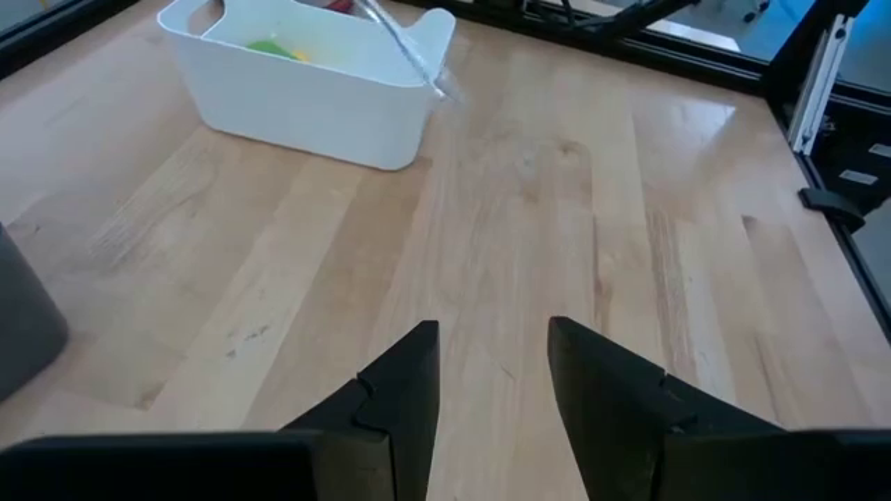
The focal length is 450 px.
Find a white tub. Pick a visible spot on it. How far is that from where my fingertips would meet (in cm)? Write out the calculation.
Where the fingertips would meet: pixel (491, 333), depth ≈ 11.0 cm
White tub: pixel (301, 103), depth ≈ 32.5 cm
Ahead = object depth - fingertip depth = 32.5 - 11.0 = 21.5 cm
Right of the fingertips ≈ -11.7 cm
Down from the fingertips ≈ -12.9 cm
Total distance = sqrt(ahead^2 + right^2 + down^2) = sqrt(21.5^2 + (-11.7)^2 + (-12.9)^2) = 27.7 cm
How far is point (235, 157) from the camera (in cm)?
34.6
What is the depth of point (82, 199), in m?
0.297
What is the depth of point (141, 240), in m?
0.286
